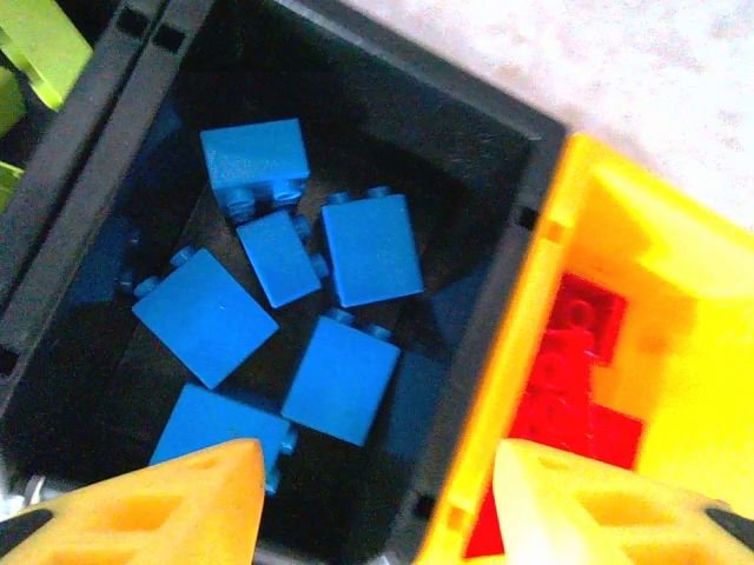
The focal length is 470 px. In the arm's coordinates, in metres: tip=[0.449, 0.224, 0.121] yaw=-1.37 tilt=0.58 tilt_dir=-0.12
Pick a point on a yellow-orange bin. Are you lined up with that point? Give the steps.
Yellow-orange bin: pixel (660, 283)
Spot straight below the gripper: (335, 406)
Offset right in the picture: about 0.151 m
Offset up in the picture: about 0.048 m
Picture right, in the arm's axes = (cos(yaw), sin(yaw)) = (cos(-1.37), sin(-1.37)) = (0.199, -0.980)
Picture up, in the arm's axes = (-sin(yaw), cos(yaw)) = (0.980, 0.199)
Move = offset right * picture right + offset up * picture up = 0.151 * (0.199, -0.980) + 0.048 * (0.980, 0.199) = (0.077, -0.138) m
Goal = tip + move = (0.449, 0.224) + (0.077, -0.138) = (0.526, 0.086) m
Length of the move = sqrt(0.077^2 + (-0.138)^2) = 0.158 m
Lined up (within 0.02 m)? 0.158 >= 0.02, so no
